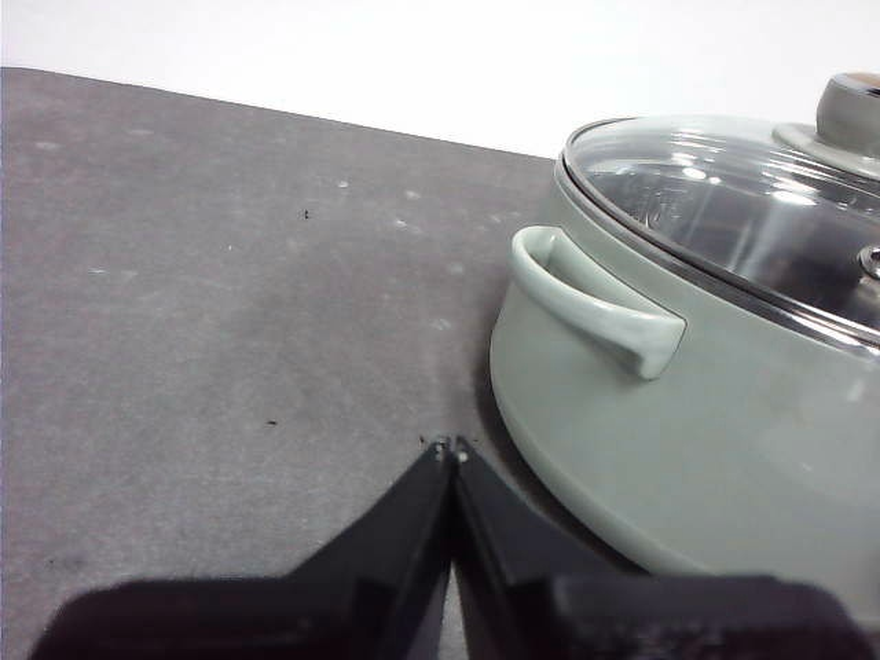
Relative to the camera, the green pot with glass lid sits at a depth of 0.21 meters.
